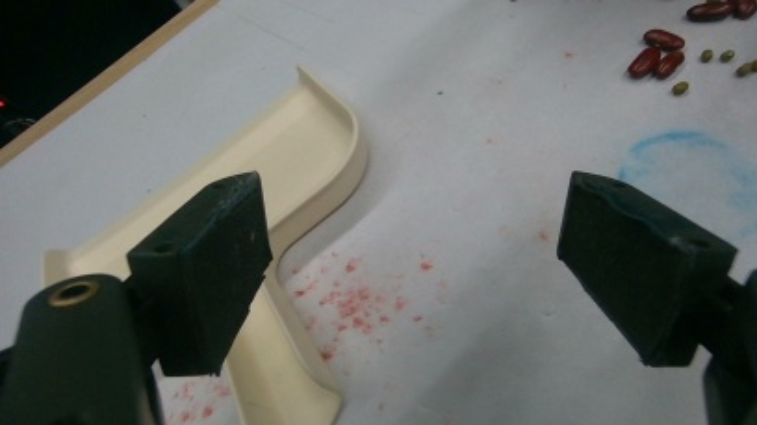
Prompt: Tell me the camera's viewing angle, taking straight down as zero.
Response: 39 degrees

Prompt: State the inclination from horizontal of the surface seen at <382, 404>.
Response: 0 degrees

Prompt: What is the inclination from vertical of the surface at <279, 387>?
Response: 88 degrees

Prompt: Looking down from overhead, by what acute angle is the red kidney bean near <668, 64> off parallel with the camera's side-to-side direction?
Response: 38 degrees

